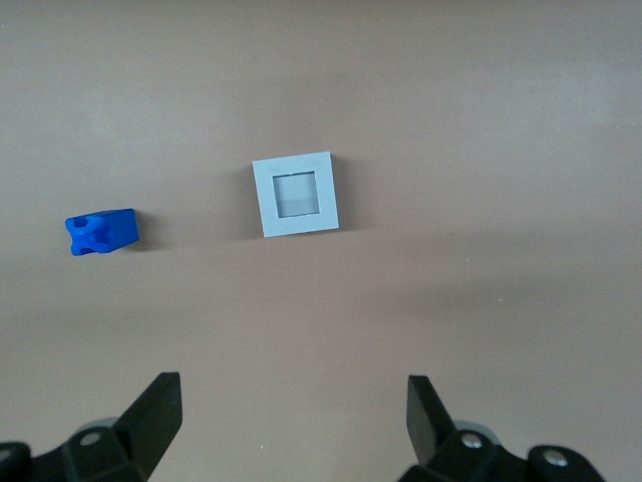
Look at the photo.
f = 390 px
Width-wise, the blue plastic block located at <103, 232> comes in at 1.9 inches.
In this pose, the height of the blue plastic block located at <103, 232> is 3.5 inches.
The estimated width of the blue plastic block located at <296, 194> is 3.5 inches.
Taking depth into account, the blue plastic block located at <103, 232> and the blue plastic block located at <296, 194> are 9.4 inches apart.
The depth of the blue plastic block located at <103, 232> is 18.3 inches.
